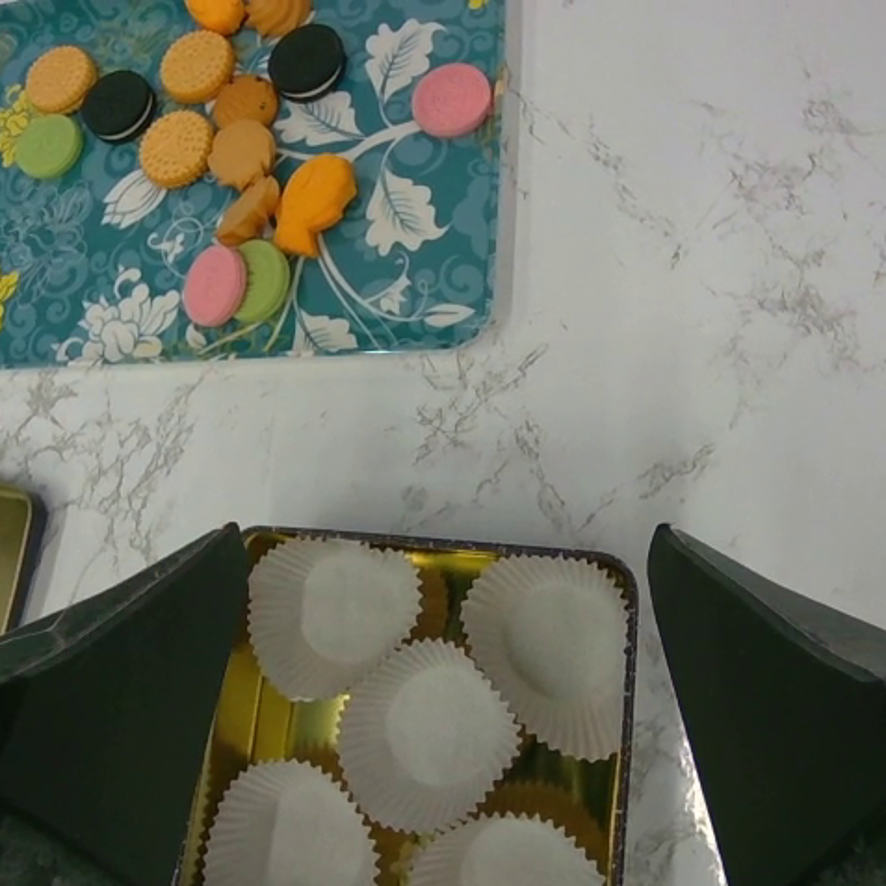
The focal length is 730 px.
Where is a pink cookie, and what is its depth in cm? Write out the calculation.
Position in the image: (452, 97)
Edge pixels: (413, 101), (491, 101)
Apparent size = 491 − 413 = 78 px
True size ≈ 4.4 cm
Depth = focal length × true size ÷ apparent size = 730 × 4.4 ÷ 78 = 41.2 cm
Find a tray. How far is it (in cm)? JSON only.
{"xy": [28, 270], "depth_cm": 44.1}
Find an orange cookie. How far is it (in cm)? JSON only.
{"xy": [177, 143], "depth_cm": 42.1}
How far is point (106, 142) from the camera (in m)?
0.445
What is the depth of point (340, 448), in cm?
36.9
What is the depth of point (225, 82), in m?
0.435
